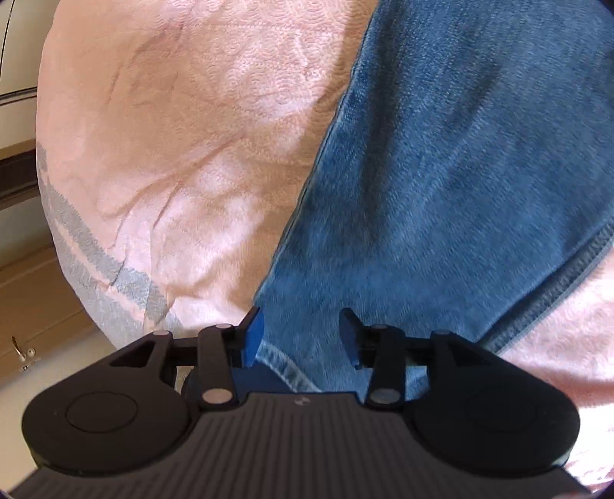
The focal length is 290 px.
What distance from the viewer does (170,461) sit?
0.04 m

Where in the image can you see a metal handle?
(23, 351)

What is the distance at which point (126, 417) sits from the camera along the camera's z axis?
47mm

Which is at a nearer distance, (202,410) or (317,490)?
(317,490)

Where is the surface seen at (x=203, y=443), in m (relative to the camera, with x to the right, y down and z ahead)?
(-0.021, 0.039, 0.046)

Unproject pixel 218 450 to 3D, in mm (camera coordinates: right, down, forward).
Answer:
(-17, 39, 45)

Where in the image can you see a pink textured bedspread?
(173, 134)

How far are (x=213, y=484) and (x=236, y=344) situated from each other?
68 mm

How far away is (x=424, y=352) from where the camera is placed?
89 mm

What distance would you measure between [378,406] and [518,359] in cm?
17.3

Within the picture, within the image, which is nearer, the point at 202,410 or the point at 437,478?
the point at 437,478

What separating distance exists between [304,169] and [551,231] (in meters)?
0.16

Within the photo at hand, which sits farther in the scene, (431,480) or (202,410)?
(202,410)

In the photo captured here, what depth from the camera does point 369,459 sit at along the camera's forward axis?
1.69 inches

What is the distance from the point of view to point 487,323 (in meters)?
0.15

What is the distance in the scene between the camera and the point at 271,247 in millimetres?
216

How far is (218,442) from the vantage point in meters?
0.05

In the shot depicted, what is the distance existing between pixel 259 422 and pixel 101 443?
3.6 centimetres

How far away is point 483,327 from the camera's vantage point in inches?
6.16
